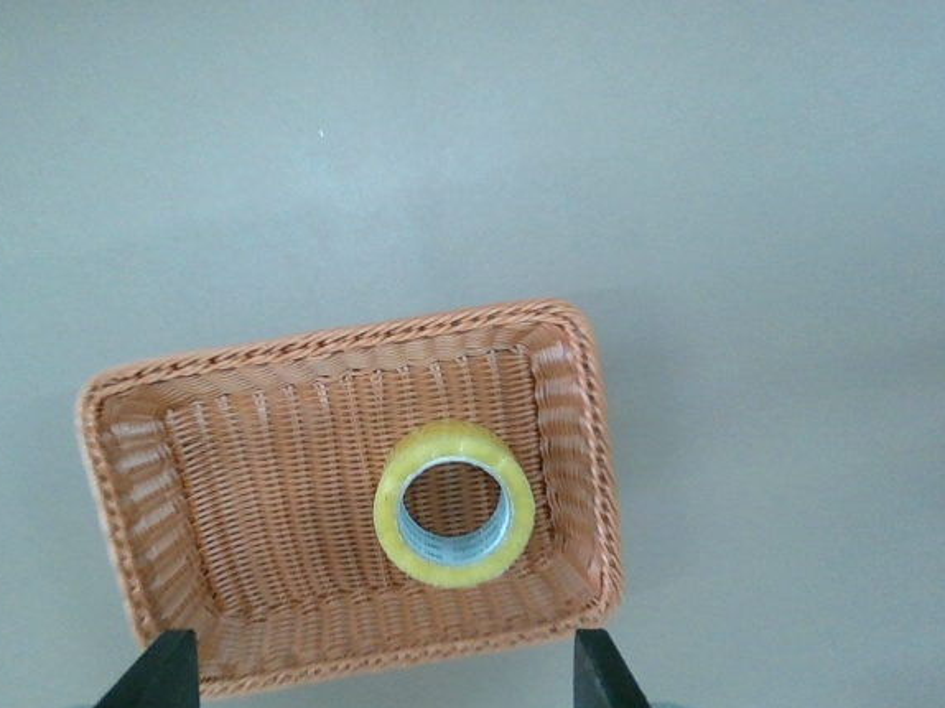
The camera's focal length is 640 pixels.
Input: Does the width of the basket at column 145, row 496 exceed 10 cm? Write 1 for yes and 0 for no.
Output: 1
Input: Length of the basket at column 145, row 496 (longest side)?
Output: approximately 33.9 cm
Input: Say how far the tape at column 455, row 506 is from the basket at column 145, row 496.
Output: approximately 22.4 cm
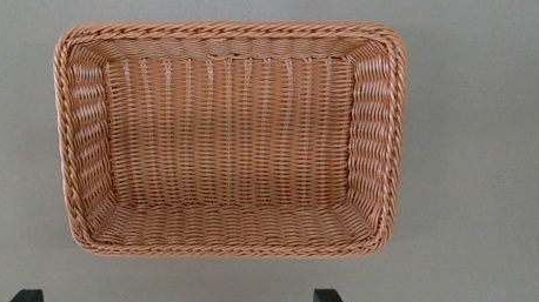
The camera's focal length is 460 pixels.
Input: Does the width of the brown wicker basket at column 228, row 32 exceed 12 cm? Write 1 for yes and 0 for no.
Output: 1
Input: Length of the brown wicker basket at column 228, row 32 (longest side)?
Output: approximately 34.0 cm
